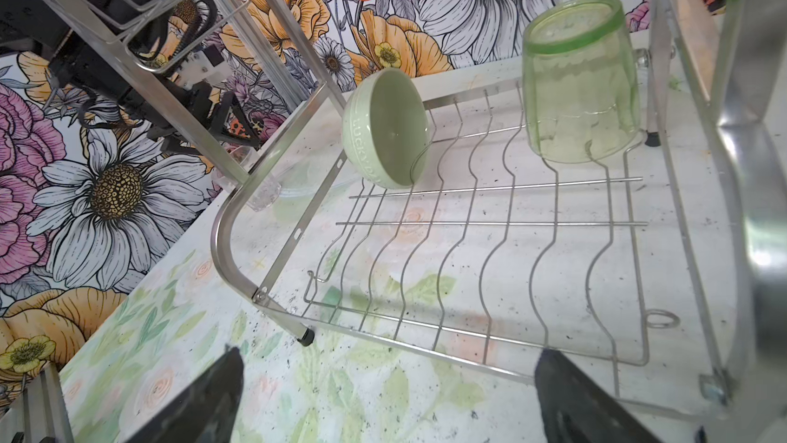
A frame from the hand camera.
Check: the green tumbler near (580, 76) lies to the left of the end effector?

No.

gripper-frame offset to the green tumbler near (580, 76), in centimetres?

13.2 cm to the right, then 5.6 cm up, then 15.8 cm forward.

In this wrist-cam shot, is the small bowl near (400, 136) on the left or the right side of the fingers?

Right.

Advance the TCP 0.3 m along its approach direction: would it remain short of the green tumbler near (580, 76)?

No.

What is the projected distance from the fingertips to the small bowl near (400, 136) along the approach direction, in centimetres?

About 28.1 cm.

